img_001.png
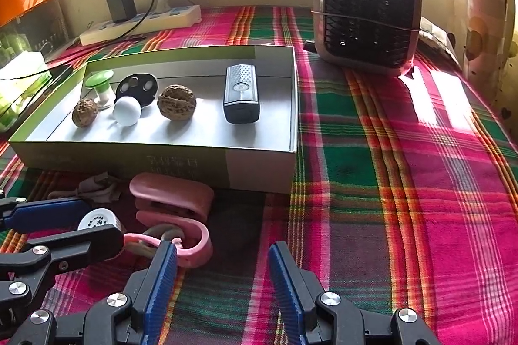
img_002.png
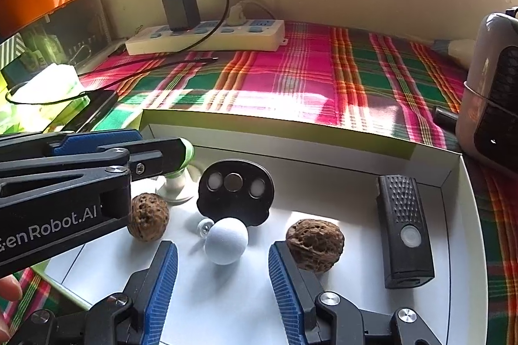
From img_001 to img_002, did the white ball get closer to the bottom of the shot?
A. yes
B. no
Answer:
A
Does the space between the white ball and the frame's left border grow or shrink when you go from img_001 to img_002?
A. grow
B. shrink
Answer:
A
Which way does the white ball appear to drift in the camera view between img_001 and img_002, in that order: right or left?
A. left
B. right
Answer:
B
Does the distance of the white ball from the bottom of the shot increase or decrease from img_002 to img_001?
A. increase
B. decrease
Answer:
A
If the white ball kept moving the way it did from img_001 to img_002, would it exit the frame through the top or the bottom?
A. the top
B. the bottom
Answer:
B
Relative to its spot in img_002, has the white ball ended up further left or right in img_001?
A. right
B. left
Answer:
B
